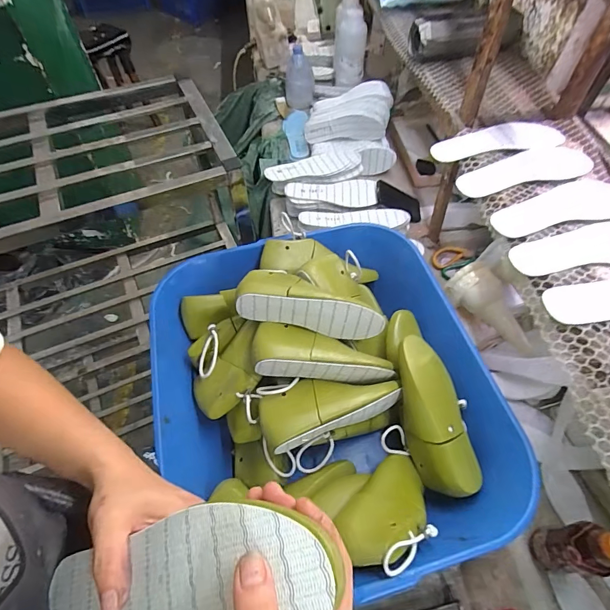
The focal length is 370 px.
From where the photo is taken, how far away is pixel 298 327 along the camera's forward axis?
2.025 feet

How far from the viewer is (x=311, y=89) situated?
1302mm

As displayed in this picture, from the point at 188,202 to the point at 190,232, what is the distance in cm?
86.5

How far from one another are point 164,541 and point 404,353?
0.429 m

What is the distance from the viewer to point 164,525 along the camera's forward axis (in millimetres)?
247

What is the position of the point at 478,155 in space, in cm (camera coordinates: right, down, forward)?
(30.2, -26.0, 64.2)

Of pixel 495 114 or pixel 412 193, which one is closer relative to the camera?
pixel 495 114

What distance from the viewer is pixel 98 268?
1.114 metres

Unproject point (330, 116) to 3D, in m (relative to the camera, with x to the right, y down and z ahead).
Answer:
(0.073, -0.546, 1.075)

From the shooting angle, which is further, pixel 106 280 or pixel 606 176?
pixel 106 280

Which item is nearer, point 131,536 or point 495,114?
point 131,536

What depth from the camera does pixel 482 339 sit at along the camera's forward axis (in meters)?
0.684

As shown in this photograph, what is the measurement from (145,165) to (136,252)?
0.523m

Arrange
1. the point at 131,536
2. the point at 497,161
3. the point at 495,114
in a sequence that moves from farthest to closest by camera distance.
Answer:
the point at 495,114 > the point at 497,161 > the point at 131,536

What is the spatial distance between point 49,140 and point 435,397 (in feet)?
2.802

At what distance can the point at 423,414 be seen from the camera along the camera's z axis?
56.2cm

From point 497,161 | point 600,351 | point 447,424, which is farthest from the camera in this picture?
point 497,161

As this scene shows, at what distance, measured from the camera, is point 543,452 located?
67.9 centimetres

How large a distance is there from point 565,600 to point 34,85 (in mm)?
1816

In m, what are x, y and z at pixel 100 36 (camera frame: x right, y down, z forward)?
(-1.125, -1.480, 2.044)

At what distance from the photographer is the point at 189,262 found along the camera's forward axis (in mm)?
740

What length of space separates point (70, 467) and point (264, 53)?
5.171 feet

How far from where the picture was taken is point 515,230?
54.9 centimetres
